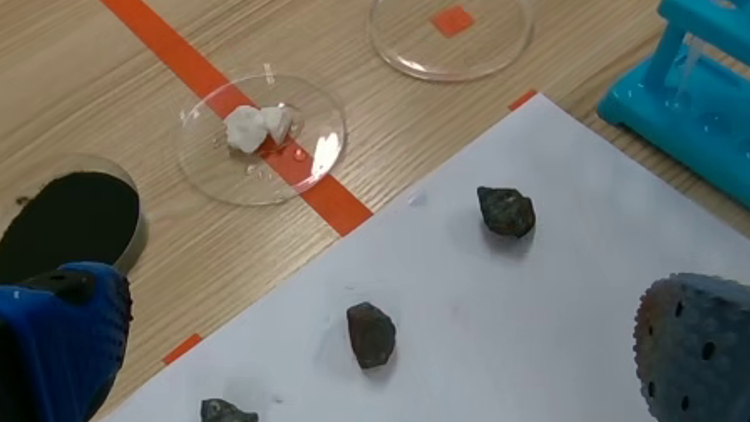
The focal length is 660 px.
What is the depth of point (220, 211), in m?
0.332
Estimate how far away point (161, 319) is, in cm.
30.6
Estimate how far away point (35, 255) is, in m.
0.328
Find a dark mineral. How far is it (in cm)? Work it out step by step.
Position in the image: (506, 208)
Opposite edges: (482, 212), (533, 212)
Size in pixels = 533 - 482 = 51 px
Actual size ~ 2.3 cm
Distance = focal length * actual size / size in pixels = 660 * 2.3 / 51 = 29.8 cm
